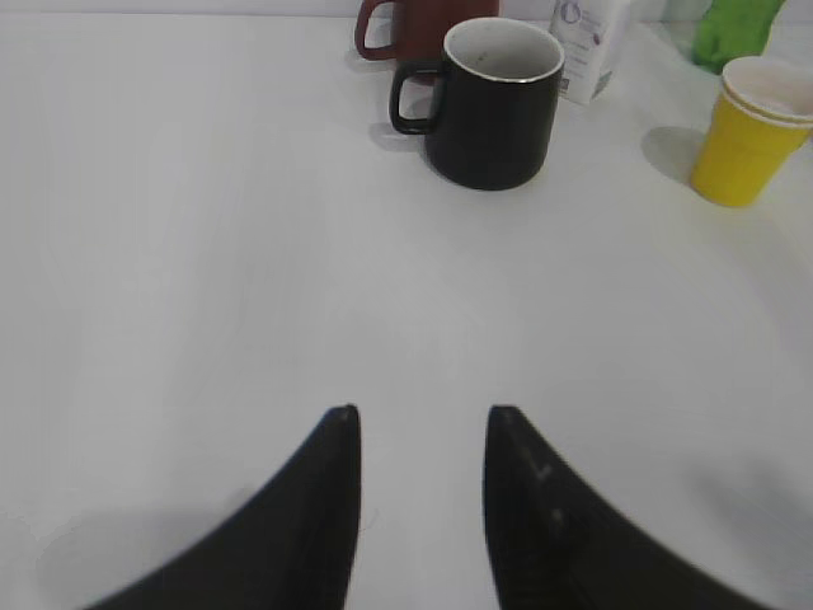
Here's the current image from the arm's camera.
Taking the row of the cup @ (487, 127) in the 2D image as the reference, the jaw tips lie below it.
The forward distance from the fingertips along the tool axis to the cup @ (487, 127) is 0.32 m.
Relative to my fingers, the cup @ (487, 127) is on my right.
